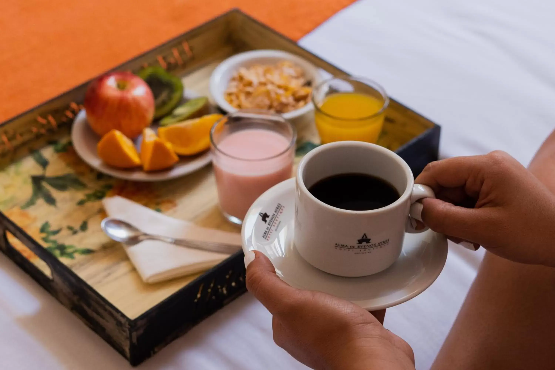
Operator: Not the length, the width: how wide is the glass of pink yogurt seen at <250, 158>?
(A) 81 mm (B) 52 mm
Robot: A
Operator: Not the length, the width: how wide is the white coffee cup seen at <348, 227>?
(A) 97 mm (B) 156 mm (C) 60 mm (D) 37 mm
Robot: A
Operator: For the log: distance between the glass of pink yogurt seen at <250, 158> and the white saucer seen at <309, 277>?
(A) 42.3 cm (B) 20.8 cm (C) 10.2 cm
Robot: B
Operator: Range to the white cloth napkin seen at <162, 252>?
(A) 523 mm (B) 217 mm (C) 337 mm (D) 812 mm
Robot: D
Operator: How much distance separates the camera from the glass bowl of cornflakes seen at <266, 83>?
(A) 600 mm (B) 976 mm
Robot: B
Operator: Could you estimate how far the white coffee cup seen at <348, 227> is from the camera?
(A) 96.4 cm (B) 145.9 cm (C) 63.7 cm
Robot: C
